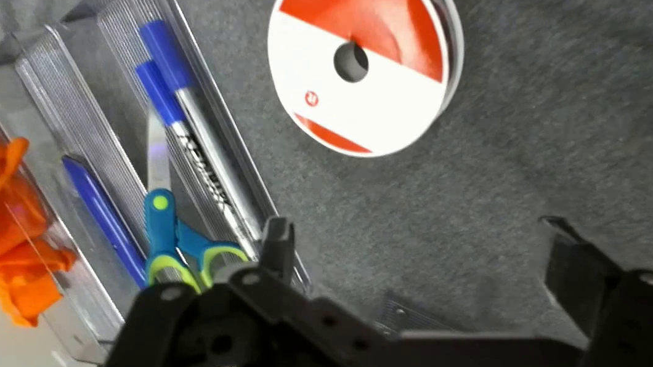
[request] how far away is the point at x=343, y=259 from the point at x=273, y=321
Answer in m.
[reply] 0.239
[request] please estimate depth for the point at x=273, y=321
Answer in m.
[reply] 0.095
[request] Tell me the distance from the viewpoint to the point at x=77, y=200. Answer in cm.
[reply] 38.3
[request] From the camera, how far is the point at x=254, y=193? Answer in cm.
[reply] 33.8
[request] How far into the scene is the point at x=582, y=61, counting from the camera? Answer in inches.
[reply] 7.8
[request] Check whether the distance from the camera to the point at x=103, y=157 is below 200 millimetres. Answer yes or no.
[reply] no
